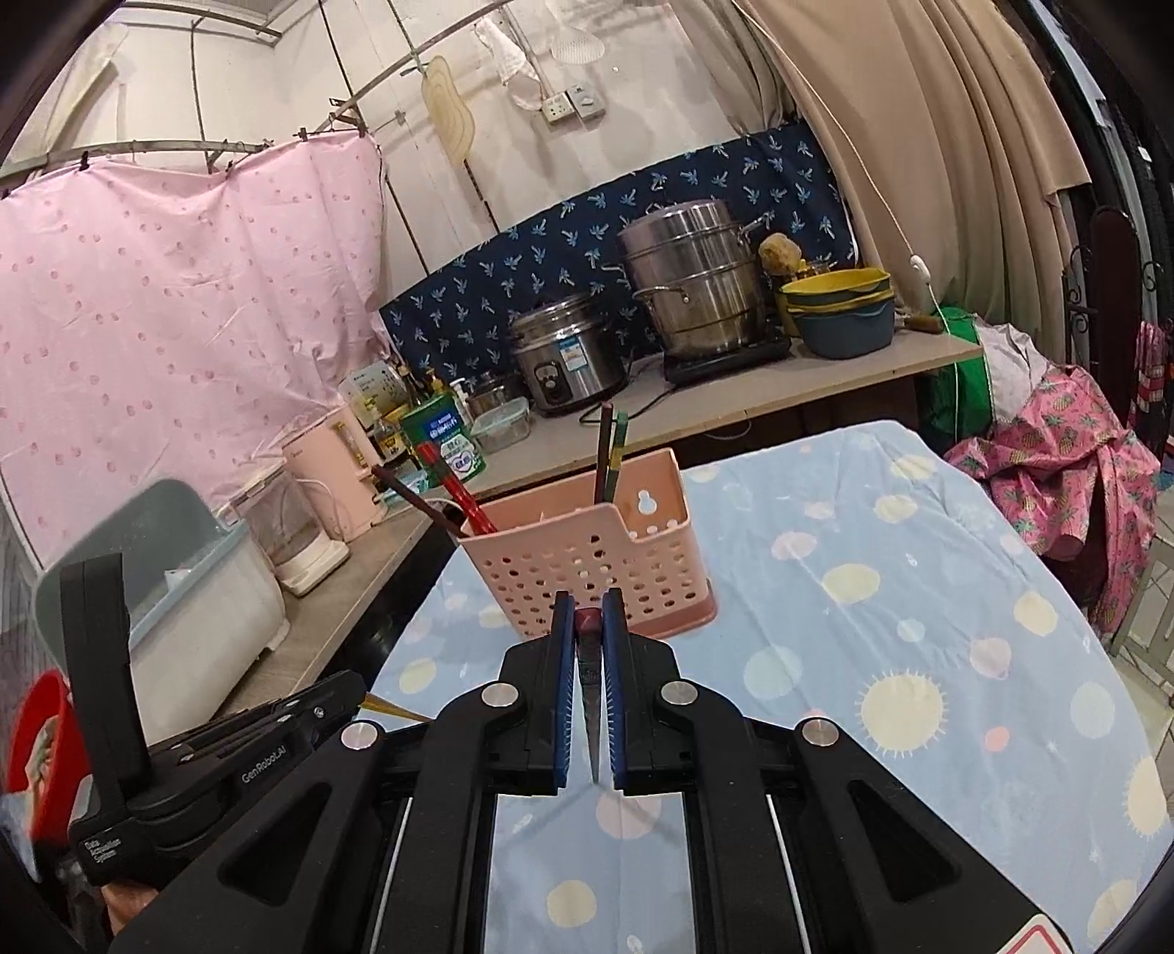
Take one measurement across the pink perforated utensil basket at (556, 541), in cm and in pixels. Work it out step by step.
True size ≈ 17.8 cm
Edges: (493, 595), (694, 533)
Size in the image = √((694 - 493)² + (595 - 533)²) = 210 px
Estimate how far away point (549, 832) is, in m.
0.250
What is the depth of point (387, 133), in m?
1.072
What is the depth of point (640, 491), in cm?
39.0
